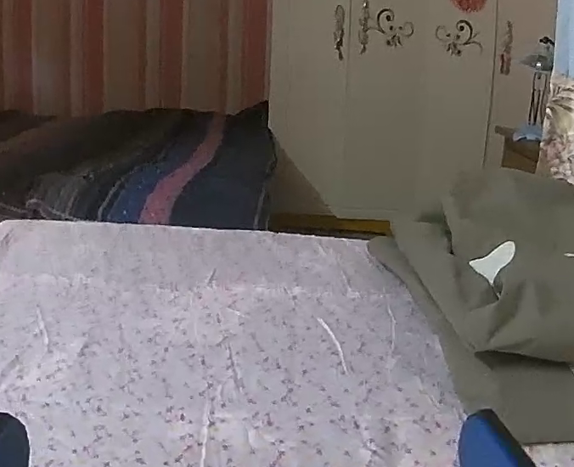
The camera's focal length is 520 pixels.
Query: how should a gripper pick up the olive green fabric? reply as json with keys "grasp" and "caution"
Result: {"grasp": "pinch a raised fold or a loose edge and lift slowly", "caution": "avoid grabbing the cloth underneath along with it"}
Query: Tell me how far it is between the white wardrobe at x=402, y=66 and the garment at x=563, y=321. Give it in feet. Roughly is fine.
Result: 8 ft
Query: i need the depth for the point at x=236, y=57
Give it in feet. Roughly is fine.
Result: 10 ft from the camera.
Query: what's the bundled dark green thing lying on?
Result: the pink floral cloth
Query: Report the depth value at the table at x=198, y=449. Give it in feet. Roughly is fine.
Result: The table at x=198, y=449 sits about 1 ft away.
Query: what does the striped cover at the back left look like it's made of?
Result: it looks like it's made of some kind of soft fabric.
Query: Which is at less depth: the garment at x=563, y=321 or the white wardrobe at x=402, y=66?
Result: The garment, I think.
